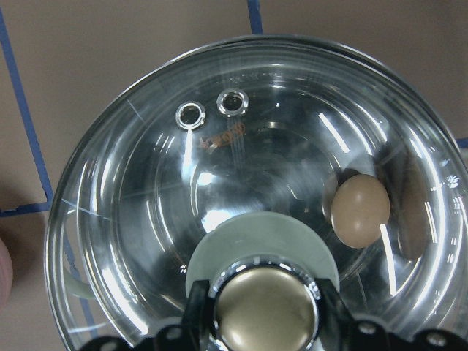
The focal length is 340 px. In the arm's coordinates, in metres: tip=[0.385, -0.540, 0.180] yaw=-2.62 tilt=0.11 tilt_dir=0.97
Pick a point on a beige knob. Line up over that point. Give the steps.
Beige knob: pixel (263, 307)
Spot straight below the gripper: (260, 297)
Offset right in the picture ~ 0.003 m
Offset up in the picture ~ 0.011 m, ignoring height (the point only appears below the landing spot because of the viewpoint)
Picture right, in the arm's axes = (cos(yaw), sin(yaw)) = (cos(-2.62), sin(-2.62)) = (-0.867, -0.498)
Picture up, in the arm's axes = (-sin(yaw), cos(yaw)) = (0.498, -0.867)
Move = offset right * picture right + offset up * picture up = 0.003 * (-0.867, -0.498) + 0.011 * (0.498, -0.867) = (0.003, -0.011) m
Target = tip + move = (0.385, -0.540) + (0.003, -0.011) = (0.388, -0.551) m
Length of the move = sqrt(0.003**2 + (-0.011)**2) = 0.011 m
Lined up before moving (within 0.02 m)? 0.011 < 0.02, so yes
